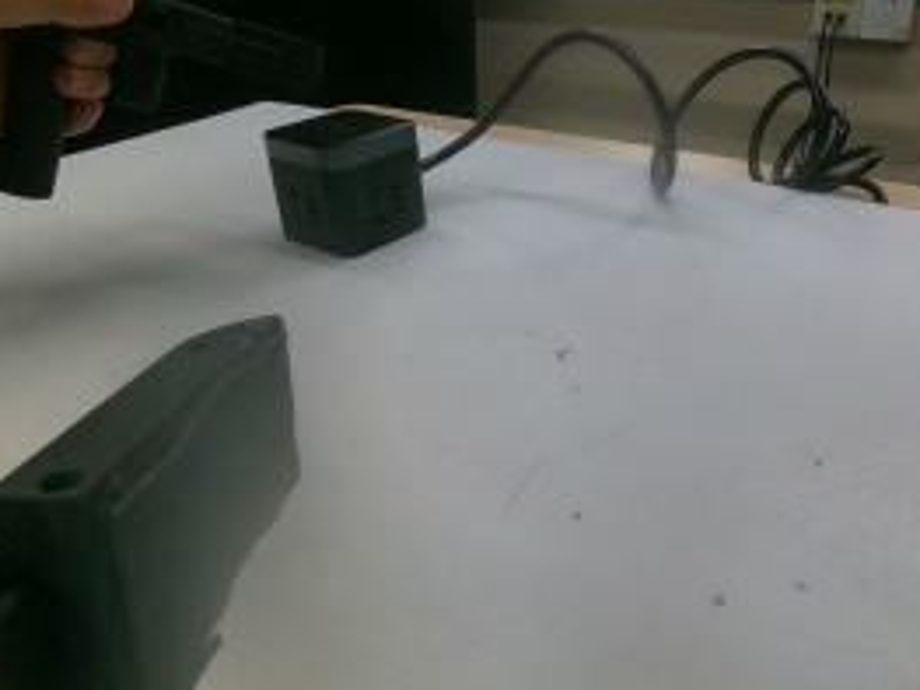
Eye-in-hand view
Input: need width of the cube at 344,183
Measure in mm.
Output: Approx. 70 millimeters.
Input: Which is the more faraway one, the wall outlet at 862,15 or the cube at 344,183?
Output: The wall outlet.
